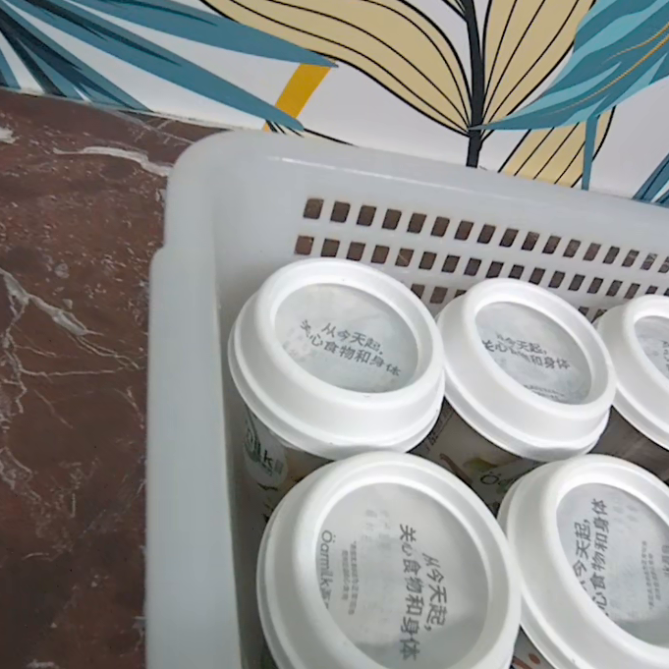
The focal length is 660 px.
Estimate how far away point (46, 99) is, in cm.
36.8
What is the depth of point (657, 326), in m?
0.282
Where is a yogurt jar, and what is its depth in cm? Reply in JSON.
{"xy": [384, 558], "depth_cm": 18.3}
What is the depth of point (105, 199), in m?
0.340
